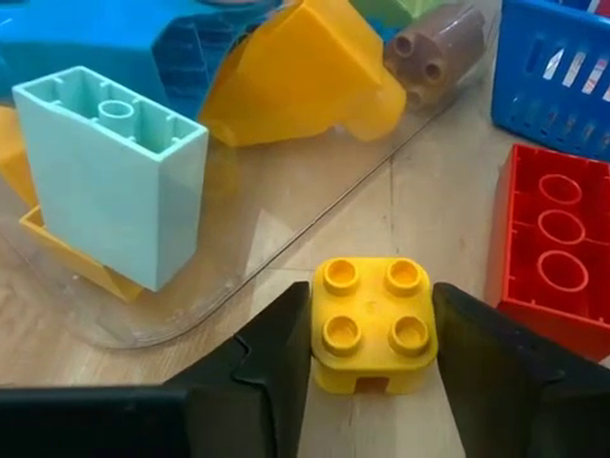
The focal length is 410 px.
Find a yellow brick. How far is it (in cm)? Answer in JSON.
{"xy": [374, 332], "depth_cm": 10.0}
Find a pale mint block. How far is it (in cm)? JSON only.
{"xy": [116, 150], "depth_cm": 7.5}
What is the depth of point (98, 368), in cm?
11.4
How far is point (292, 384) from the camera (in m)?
0.077
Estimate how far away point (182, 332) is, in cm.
12.1
